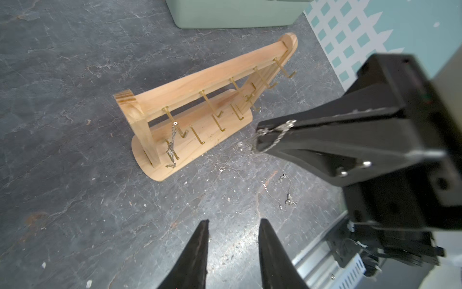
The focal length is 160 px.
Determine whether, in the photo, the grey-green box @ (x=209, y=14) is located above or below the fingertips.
above

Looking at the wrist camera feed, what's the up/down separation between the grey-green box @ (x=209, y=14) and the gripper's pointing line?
up 0.162 m

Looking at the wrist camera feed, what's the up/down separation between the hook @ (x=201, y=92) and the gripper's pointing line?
up 0.054 m

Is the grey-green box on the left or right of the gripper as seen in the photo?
left

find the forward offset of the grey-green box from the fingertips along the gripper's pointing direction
0.390 m

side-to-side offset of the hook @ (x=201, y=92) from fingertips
left 0.032 m

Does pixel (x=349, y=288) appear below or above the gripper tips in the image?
below

